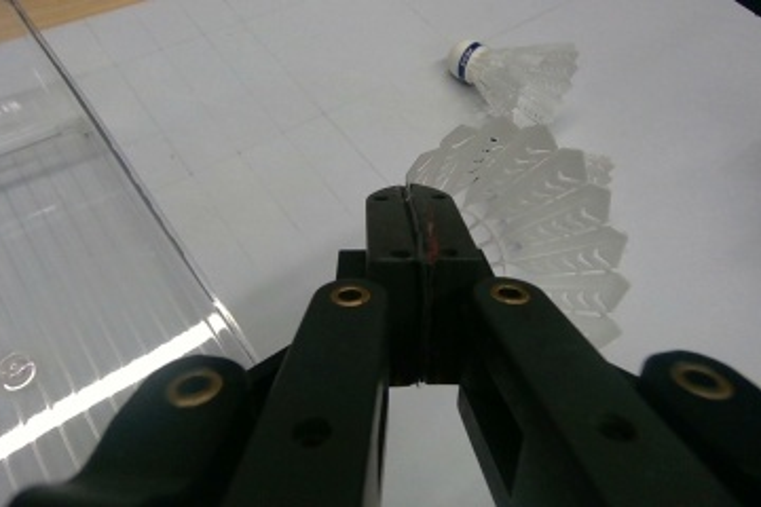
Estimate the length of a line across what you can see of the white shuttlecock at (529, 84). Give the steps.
Actual size ≈ 6.9 cm
Opposite edges: (462, 81), (570, 86)
Size in the image = √((570 - 462)² + (86 - 81)²) = 108 px
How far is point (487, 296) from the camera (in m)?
0.080
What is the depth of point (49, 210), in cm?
23.6
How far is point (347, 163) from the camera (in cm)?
27.6
